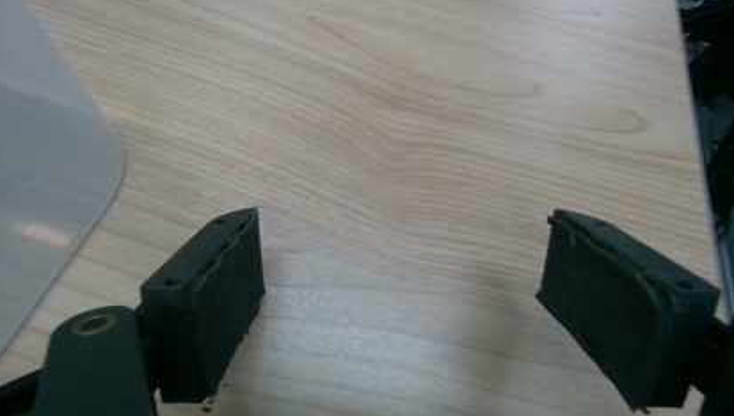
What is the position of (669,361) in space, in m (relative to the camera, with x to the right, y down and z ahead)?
(0.049, 0.025, 0.062)

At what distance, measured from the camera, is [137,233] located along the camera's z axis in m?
0.110

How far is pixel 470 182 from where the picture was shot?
0.129 metres

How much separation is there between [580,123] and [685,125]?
0.046m

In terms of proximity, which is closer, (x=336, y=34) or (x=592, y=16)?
(x=336, y=34)

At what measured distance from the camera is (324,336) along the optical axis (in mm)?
103

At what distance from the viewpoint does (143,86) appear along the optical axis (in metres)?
0.133

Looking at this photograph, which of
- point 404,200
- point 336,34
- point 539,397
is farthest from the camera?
point 336,34

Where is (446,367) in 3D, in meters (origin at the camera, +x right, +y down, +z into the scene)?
(0.021, 0.042, 0.102)

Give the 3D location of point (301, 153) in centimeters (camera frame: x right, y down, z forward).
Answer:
(-2.2, -1.8, 12.7)

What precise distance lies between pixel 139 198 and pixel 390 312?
0.266 feet

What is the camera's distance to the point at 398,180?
12.7 cm

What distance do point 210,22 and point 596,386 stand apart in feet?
0.588

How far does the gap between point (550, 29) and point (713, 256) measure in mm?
111

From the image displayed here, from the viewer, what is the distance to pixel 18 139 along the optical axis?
0.384 ft

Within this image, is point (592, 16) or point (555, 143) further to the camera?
point (592, 16)

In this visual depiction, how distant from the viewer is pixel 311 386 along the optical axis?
3.82 inches

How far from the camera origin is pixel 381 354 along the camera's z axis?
0.102 m

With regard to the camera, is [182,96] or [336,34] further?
[336,34]

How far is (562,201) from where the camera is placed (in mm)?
130

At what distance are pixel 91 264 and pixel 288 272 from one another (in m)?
0.053

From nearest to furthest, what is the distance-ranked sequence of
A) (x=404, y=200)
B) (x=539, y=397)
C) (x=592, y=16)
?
1. (x=539, y=397)
2. (x=404, y=200)
3. (x=592, y=16)

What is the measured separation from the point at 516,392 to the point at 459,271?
0.035m
